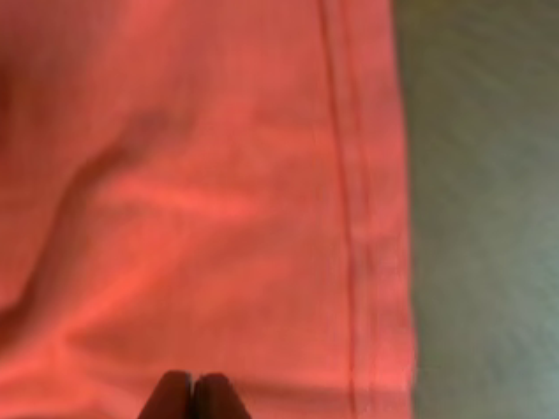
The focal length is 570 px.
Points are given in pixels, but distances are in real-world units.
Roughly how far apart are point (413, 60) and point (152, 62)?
75mm

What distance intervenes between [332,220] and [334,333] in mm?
36

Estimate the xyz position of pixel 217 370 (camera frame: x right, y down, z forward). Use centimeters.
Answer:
(-2.1, 5.3, 19.0)

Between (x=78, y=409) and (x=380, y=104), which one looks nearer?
(x=380, y=104)

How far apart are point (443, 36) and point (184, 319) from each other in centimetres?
11.5

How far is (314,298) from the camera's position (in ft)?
0.60

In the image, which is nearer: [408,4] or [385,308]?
[408,4]

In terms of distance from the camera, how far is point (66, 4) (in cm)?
16.7

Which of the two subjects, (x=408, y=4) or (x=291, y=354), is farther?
(x=291, y=354)

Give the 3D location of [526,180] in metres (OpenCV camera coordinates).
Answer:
(0.068, -0.008, 0.170)

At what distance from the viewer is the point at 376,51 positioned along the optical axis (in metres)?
0.17

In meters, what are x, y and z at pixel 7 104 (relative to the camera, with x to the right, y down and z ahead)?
(-0.089, -0.034, 0.176)

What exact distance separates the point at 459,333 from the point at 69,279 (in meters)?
0.12

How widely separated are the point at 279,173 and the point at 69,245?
0.238 feet

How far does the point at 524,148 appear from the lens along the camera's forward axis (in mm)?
168

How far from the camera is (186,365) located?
19.0 centimetres

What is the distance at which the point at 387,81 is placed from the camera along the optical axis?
16.7 centimetres

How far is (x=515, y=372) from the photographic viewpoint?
183 mm

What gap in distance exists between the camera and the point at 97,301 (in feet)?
0.60

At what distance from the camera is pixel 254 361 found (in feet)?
0.62

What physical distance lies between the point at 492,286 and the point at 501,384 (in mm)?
31
